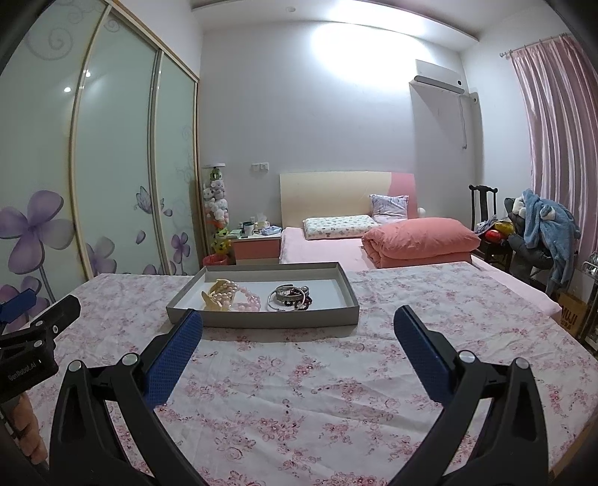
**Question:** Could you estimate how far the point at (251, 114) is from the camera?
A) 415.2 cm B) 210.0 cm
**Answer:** B) 210.0 cm

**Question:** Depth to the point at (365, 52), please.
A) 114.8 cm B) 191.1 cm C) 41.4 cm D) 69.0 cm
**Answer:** B) 191.1 cm

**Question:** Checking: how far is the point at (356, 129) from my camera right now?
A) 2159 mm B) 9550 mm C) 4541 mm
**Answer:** A) 2159 mm

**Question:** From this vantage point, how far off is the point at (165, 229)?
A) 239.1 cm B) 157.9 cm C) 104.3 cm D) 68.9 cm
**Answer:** B) 157.9 cm

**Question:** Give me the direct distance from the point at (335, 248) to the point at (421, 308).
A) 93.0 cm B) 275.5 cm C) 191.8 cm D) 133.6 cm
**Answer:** D) 133.6 cm

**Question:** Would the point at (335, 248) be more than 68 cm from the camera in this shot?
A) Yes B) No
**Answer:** A) Yes

